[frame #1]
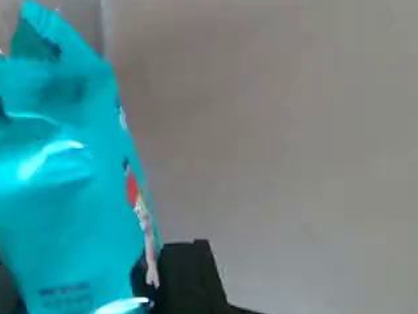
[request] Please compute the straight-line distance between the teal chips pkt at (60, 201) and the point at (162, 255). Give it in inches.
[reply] 1.6
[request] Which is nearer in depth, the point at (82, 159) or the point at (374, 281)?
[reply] point at (82, 159)
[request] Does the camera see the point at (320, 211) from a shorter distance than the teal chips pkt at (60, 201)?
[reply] no
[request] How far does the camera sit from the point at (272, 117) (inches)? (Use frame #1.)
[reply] 9.0
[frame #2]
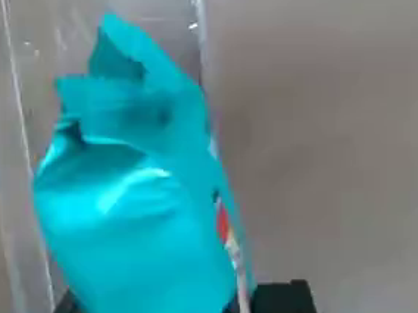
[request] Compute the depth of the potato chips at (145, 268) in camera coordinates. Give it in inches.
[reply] 4.1
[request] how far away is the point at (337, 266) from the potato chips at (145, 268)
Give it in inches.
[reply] 5.7
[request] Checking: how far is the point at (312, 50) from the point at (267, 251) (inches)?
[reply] 3.2
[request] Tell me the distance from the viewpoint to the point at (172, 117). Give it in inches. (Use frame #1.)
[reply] 8.6
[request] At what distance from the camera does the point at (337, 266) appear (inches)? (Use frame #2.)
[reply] 9.1
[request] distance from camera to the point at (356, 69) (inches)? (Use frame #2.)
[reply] 8.3
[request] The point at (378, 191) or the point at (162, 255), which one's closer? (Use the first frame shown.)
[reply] point at (162, 255)
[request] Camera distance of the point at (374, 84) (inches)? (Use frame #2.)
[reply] 8.3
